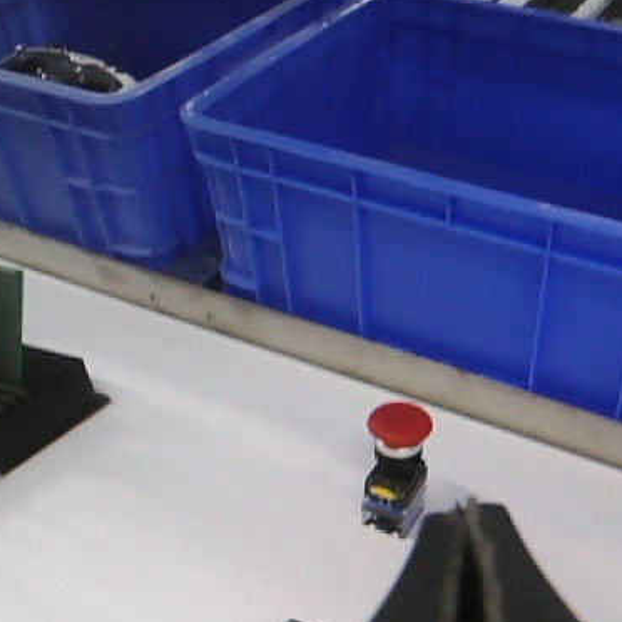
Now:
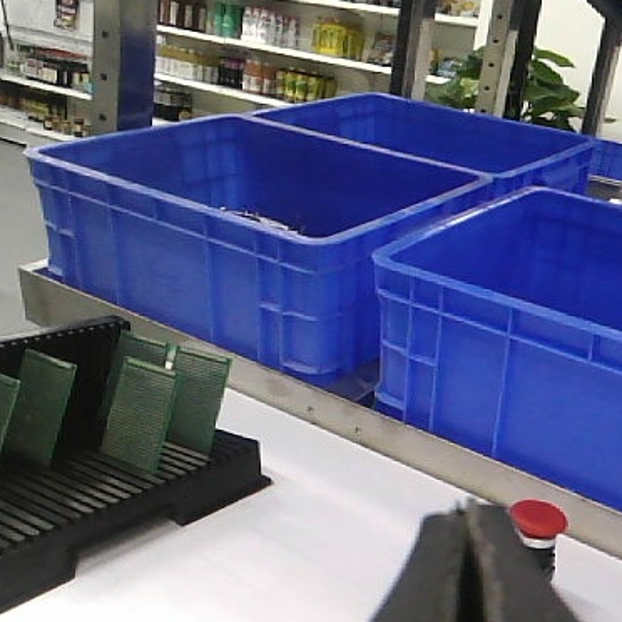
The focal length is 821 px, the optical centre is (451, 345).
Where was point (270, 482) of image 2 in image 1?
[106, 400]
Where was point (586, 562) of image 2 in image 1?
[468, 439]
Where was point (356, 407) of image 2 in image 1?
[204, 291]
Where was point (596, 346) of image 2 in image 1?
[453, 208]
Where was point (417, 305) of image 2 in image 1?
[244, 170]
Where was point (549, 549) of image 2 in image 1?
[416, 455]
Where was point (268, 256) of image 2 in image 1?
[59, 122]
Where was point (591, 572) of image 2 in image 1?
[473, 450]
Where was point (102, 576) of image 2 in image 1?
out of view
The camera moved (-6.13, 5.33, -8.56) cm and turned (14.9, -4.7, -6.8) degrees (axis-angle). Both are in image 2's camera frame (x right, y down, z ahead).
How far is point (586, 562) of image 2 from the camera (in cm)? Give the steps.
In image 1: (468, 439)
Lens distortion: small
Corrected for the turn = (468, 439) rotated by (-14.9, 4.7, 6.8) degrees = (514, 674)
Disparity in y = 674 − 562 = 112 px
Pixels from centre = 674 − 345 = 329 px
Depth = (focal length × move down − pixels from centre × move ahead) / disparity = (821 × 5.33 − 329 × (-8.56)) / 112 = (4375.93 − (-2816.24)) / 112 = 7192.17 / 112 = 64.2 cm
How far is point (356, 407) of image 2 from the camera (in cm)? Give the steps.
In image 1: (204, 291)
Lens distortion: small
Corrected for the turn = (204, 291) rotated by (-14.9, 4.7, 6.8) degrees = (269, 480)
Disparity in x = 269 − 356 = -87 px
Pixels from centre = 269 − 451 = -182 px
Depth = (focal length × move right − pixels from centre × move ahead) / disparity = (821 × (-6.13) − (-182) × (-8.56)) / (-87) = (-5032.73 − 1557.92) / (-87) = -6590.65 / (-87) = 75.8 cm
